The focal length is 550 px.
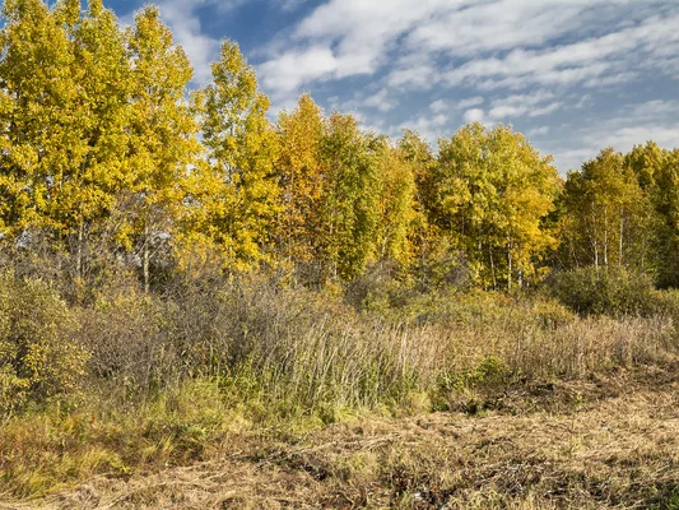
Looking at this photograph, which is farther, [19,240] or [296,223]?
[296,223]

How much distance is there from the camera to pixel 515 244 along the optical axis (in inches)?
1180

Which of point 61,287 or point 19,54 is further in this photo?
point 19,54

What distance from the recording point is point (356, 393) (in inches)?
325

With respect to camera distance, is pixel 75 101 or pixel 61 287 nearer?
pixel 61 287

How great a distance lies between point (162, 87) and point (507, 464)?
635 inches

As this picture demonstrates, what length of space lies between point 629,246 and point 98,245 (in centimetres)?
2953

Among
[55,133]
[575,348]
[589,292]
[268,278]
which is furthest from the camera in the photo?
[589,292]

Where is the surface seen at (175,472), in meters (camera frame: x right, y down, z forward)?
(-1.73, 2.28, 5.71)

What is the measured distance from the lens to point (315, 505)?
195 inches

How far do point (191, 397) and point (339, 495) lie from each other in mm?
3244

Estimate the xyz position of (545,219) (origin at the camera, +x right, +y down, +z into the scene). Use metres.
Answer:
(13.84, -2.35, 36.87)

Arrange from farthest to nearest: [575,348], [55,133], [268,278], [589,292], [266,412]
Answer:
[589,292]
[55,133]
[268,278]
[575,348]
[266,412]

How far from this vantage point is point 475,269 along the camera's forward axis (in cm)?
2836

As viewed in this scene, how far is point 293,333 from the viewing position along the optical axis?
9.11 m

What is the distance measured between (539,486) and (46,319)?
5.81 m

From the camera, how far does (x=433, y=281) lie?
23580mm

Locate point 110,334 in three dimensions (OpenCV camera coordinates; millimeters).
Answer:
(-3375, 1171, 7989)

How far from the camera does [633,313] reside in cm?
1752

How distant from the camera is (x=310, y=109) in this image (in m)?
24.0

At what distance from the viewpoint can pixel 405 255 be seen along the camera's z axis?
25.0 m

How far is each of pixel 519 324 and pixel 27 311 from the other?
10910 mm

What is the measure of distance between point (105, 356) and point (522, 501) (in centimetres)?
595
